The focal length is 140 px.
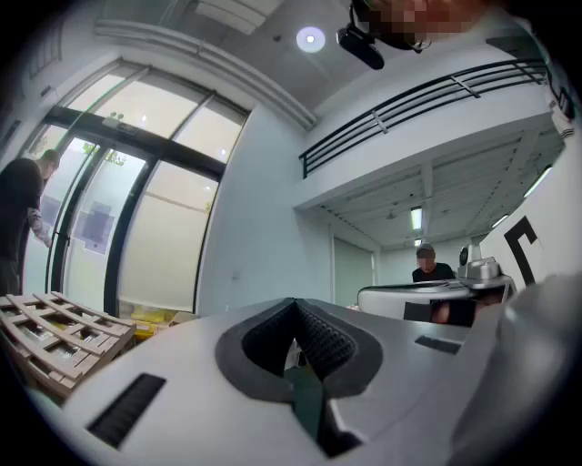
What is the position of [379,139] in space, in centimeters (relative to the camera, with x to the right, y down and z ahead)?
(104.4, -110.5, 130.4)

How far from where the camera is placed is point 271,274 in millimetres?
1708

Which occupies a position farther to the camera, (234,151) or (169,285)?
(234,151)

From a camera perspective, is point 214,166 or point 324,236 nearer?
point 214,166

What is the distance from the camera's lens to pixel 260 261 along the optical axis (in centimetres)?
164.3

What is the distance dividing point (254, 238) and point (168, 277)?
108.9cm

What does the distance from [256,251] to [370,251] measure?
5142 mm

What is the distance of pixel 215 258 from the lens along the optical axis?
1.28 meters

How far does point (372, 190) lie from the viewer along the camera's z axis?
200.7cm

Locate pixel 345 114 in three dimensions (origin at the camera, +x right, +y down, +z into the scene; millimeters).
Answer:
(1053, -2360, 2160)

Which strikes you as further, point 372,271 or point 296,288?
point 372,271

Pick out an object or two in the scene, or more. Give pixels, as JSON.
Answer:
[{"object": "glass door", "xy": [102, 228]}]

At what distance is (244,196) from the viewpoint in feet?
5.45

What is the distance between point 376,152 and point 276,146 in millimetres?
1704

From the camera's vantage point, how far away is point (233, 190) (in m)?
1.57

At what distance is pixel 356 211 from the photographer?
2.74 m

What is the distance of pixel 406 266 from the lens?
476.9 centimetres

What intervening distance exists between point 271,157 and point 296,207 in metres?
0.97
